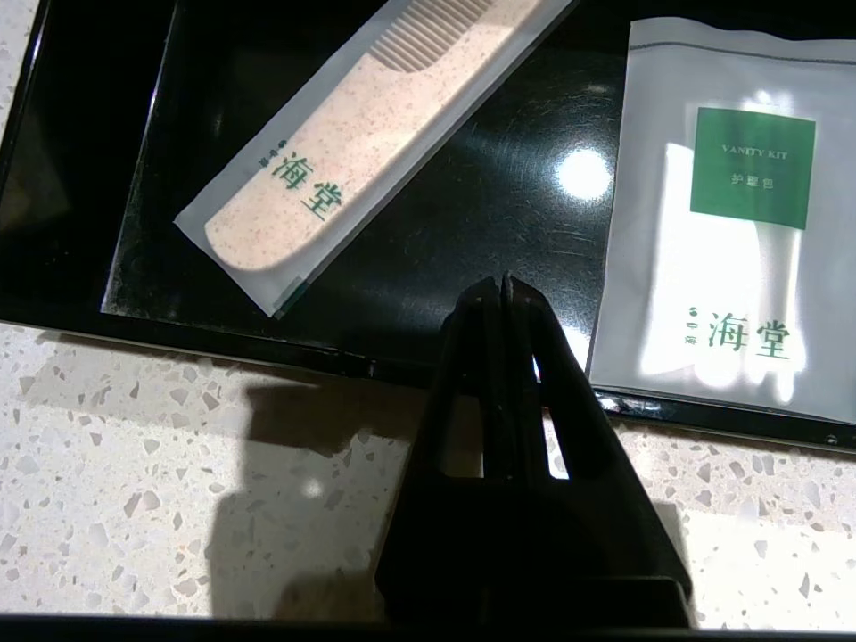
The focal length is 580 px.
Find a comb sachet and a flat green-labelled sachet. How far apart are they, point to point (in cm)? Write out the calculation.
Comb sachet: at (346, 152), depth ≈ 15.5 cm
Flat green-labelled sachet: at (741, 222), depth ≈ 14.2 cm
Offset across the image ≈ 10.1 cm
Depth offset = 15.5 - 14.2 = 1.3 cm
Straight-line distance = √(offset across the image² + depth offset²) = √(10.1² + 1.3²) = 10.2 cm
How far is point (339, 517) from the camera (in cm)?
14.1
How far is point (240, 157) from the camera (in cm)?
16.0
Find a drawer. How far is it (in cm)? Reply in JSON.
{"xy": [506, 206], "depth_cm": 15.5}
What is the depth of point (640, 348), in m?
0.14
